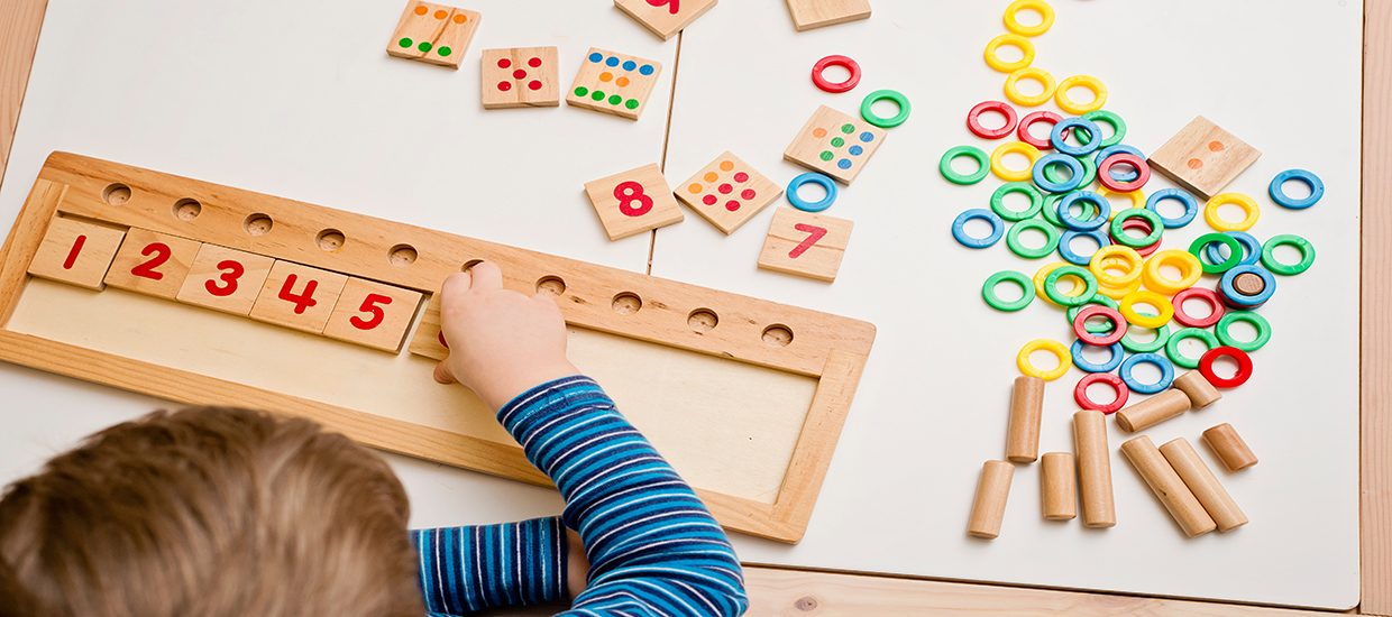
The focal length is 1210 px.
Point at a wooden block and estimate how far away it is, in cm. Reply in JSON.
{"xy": [1202, 157], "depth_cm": 58.6}
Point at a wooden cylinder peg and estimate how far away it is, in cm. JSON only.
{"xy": [1095, 469], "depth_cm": 51.6}
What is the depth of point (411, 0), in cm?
64.2
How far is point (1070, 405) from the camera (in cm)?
53.7
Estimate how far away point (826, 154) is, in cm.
58.9
